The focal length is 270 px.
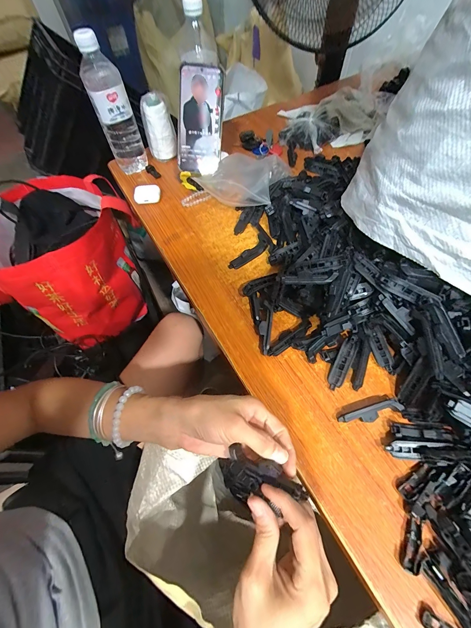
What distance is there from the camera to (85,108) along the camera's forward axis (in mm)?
662

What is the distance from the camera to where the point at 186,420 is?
9.59 inches

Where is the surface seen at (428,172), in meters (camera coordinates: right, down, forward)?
(0.177, -0.129, 0.244)

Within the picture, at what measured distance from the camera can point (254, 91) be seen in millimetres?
1089

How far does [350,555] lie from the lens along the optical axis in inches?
9.97

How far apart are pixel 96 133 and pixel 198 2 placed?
0.445 metres

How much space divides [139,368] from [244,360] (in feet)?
0.617

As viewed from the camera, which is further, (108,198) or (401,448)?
(108,198)

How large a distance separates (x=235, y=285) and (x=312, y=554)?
12.61 inches

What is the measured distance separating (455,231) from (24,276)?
0.654 m

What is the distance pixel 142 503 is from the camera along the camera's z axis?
13.98 inches

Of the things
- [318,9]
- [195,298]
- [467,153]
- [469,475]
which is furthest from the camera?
[318,9]

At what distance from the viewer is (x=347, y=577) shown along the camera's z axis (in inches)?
16.22

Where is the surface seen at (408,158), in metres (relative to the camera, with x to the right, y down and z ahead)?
(0.167, -0.151, 0.259)

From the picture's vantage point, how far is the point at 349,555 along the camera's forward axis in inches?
9.95

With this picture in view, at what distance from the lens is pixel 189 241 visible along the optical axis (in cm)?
47.3

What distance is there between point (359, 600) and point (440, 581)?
24.8cm

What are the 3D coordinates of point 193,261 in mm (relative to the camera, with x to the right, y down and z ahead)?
(-71, -89, 454)

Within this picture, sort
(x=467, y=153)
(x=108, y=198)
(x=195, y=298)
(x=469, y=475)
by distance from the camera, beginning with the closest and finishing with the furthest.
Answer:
(x=467, y=153) < (x=469, y=475) < (x=195, y=298) < (x=108, y=198)

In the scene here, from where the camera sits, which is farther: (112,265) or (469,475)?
(112,265)

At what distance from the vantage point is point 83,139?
2.631 ft

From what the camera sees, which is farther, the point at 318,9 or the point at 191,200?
the point at 318,9

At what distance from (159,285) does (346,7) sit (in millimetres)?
1033
